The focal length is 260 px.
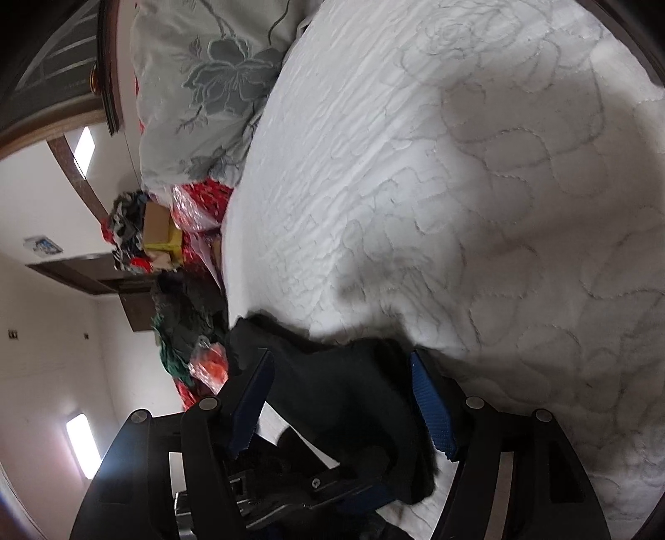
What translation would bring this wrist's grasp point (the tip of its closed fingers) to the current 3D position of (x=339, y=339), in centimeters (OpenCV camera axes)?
(-0.1, -0.1, 4.0)

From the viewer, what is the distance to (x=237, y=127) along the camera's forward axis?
38.2 cm

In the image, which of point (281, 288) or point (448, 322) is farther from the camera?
point (281, 288)

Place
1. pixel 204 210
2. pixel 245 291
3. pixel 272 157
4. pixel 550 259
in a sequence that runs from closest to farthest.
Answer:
pixel 550 259 → pixel 272 157 → pixel 245 291 → pixel 204 210

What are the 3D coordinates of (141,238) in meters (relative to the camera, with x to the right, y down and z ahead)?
(-0.947, -0.227, 0.943)

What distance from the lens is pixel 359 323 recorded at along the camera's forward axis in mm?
145

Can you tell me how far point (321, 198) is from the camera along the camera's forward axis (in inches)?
6.77

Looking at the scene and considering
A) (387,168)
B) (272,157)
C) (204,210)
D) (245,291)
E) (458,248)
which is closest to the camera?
(458,248)

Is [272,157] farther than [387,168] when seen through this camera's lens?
Yes

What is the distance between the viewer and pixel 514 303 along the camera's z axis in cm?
6.7

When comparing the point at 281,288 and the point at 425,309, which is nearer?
the point at 425,309

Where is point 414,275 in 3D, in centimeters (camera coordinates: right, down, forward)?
(3.2, -0.4, 10.5)

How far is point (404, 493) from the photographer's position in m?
0.108

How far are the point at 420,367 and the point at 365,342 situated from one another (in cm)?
3.4

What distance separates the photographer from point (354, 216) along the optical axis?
13.8 cm

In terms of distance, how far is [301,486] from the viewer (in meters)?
0.100

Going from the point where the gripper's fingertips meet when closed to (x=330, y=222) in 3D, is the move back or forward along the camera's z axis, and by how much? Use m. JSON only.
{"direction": "forward", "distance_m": 0.034}

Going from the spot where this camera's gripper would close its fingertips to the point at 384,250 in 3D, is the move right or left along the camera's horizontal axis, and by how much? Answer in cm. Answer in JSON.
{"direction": "right", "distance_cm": 2.1}

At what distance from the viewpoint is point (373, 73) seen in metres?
0.106

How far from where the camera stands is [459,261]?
84mm

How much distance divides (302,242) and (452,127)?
15.0cm

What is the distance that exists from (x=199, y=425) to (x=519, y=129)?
135 mm

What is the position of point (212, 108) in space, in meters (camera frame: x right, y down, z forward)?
(-0.201, -0.282, 0.297)

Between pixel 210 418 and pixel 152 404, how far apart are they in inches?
173.02

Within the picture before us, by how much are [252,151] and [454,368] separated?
0.426 metres

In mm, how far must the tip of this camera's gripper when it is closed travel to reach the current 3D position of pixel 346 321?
33

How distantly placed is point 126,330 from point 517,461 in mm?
4642
